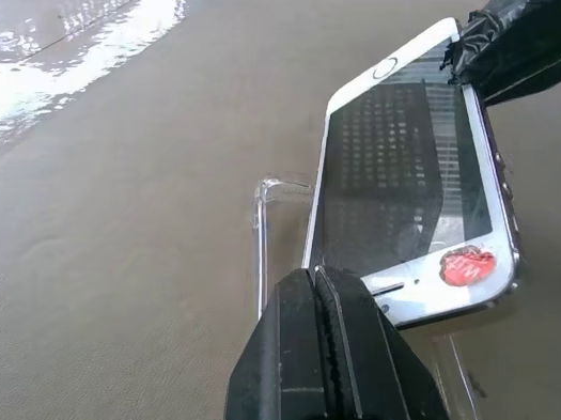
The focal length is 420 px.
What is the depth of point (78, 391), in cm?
10.4
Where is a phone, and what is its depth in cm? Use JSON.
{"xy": [410, 213], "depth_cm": 11.1}
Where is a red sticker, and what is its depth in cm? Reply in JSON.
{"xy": [465, 266], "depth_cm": 8.9}
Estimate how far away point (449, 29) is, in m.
0.131
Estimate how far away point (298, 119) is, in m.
0.189
